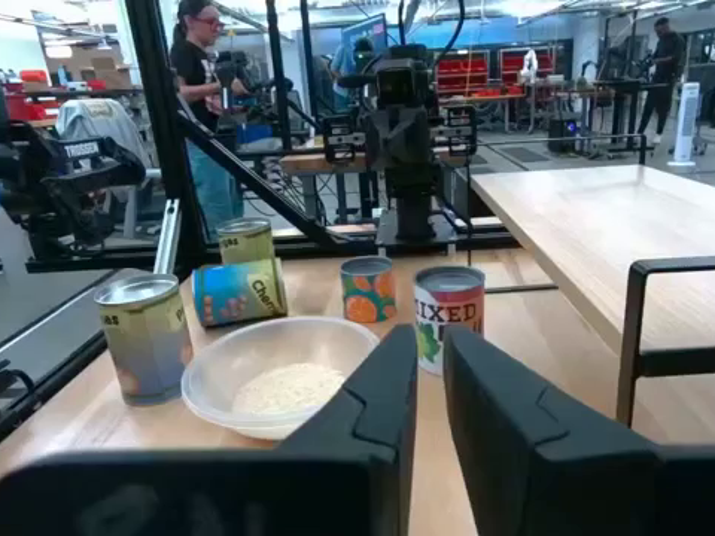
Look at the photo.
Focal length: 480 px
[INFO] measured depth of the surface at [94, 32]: 421.5 centimeters
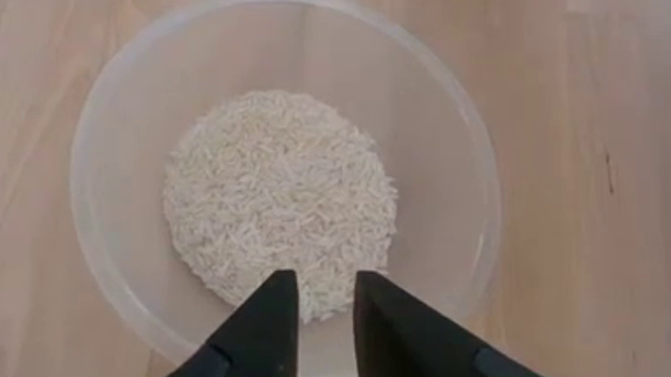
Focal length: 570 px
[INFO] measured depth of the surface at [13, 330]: 19.9 centimeters
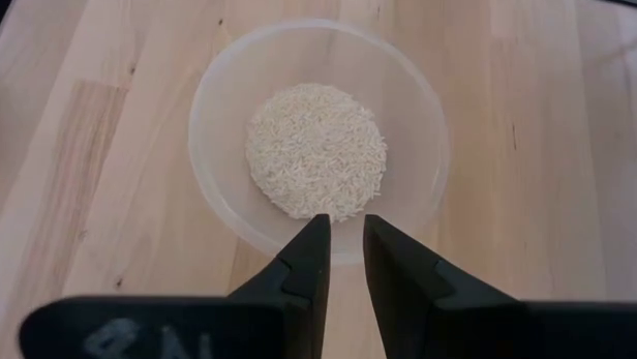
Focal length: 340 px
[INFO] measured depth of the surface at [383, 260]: 8.4 centimeters
